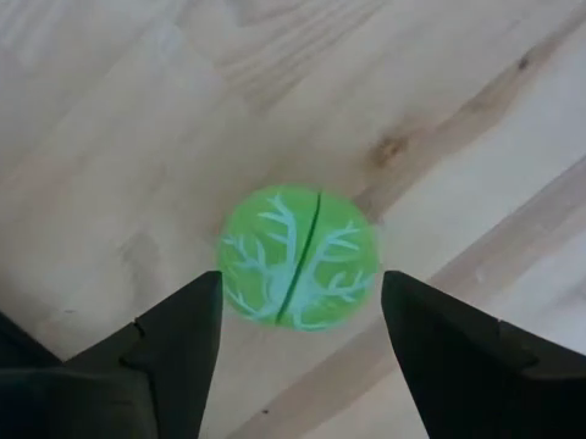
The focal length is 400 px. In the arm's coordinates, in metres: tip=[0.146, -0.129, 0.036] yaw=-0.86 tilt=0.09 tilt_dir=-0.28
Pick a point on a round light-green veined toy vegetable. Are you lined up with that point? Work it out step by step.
Round light-green veined toy vegetable: at (298, 260)
Spot straight below the gripper: (299, 270)
Offset right in the picture ≈ 0.000 m
Offset up in the picture ≈ 0.004 m
Picture right, in the arm's axes = (cos(yaw), sin(yaw)) = (cos(-0.86), sin(-0.86)) = (0.652, -0.758)
Picture up, in the arm's axes = (-sin(yaw), cos(yaw)) = (0.758, 0.652)
Move = offset right × picture right + offset up × picture up = 0.000 × (0.652, -0.758) + 0.004 × (0.758, 0.652) = (0.003, 0.003) m
New position = tip + move = (0.146, -0.129) + (0.003, 0.003) = (0.149, -0.126) m
Distance to move = √(0.003² + 0.003²) = 0.004 m
Lined up (within 0.02 m)? 0.004 < 0.02, so yes
